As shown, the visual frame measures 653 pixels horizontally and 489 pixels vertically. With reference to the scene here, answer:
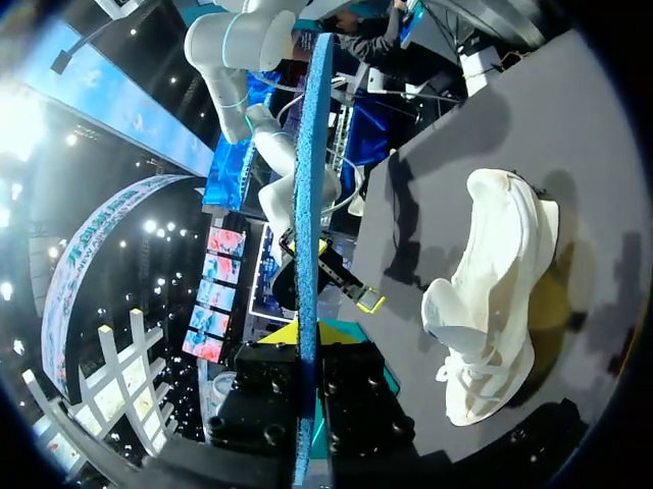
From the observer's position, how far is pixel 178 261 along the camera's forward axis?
5294 millimetres

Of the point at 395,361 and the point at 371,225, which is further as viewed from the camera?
the point at 371,225

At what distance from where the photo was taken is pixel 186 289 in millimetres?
5772

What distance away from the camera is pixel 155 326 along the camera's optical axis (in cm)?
446.6

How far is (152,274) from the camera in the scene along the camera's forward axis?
4.34 meters

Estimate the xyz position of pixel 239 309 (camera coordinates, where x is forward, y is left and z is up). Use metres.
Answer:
(5.987, 2.397, -1.971)

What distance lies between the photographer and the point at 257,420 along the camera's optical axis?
5.0 cm

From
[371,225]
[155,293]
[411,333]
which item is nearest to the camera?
[411,333]

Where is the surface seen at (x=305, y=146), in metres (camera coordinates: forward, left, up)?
(0.068, 0.005, 0.033)

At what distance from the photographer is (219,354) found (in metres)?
5.54

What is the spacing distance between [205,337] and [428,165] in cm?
709.0

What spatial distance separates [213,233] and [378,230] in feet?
20.32

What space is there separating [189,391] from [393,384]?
25.904ft

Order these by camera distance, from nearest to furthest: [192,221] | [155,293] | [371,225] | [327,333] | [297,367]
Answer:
[297,367]
[327,333]
[371,225]
[155,293]
[192,221]

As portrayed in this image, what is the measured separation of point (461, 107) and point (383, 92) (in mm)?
1366

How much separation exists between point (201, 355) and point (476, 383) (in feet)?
24.11

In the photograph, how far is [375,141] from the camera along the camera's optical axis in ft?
7.49

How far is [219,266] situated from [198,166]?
2.96 meters

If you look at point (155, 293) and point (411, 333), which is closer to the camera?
point (411, 333)

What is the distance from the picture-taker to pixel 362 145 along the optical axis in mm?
2288

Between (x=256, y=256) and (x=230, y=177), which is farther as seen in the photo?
(x=256, y=256)

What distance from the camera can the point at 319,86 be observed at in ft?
0.21

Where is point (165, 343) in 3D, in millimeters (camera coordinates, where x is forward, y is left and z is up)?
(4750, 4592, -3007)
